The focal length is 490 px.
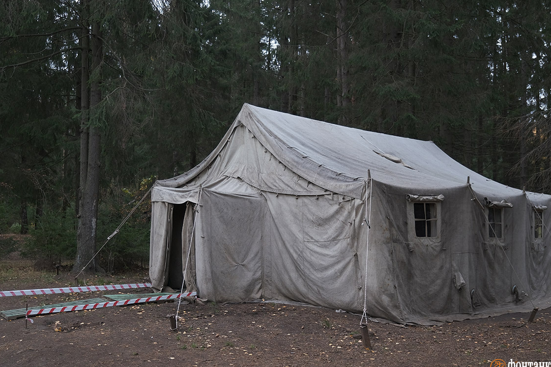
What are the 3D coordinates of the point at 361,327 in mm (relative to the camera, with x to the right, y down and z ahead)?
(1029, 1733, 5813)

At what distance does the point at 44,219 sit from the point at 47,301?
16.3ft

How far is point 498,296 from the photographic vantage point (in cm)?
894

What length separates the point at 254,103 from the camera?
21.9 meters

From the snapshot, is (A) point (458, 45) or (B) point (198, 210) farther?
(A) point (458, 45)

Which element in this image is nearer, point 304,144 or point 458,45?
point 304,144

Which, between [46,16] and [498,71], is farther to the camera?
[498,71]

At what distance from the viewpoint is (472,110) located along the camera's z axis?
51.7 feet

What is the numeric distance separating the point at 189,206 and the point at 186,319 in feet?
7.50

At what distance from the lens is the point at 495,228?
9.44 meters

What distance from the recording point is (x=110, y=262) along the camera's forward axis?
42.0ft

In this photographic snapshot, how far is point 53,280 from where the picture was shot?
35.8ft

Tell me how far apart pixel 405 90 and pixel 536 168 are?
973cm

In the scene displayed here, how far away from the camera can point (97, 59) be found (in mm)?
12180

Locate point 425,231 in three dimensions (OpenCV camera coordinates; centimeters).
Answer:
(250, 79, 802)

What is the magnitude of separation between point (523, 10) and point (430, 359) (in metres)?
11.4

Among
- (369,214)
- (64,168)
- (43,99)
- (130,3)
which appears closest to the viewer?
(369,214)

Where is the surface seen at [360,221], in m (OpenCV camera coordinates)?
(1.31, 0.58, 7.45)

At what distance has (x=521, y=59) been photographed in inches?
690

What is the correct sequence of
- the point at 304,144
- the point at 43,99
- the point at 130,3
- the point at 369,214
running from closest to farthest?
the point at 369,214
the point at 304,144
the point at 130,3
the point at 43,99

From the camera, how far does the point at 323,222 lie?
813cm

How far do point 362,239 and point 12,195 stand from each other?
12.9 meters

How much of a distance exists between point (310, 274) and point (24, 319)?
4.46 metres
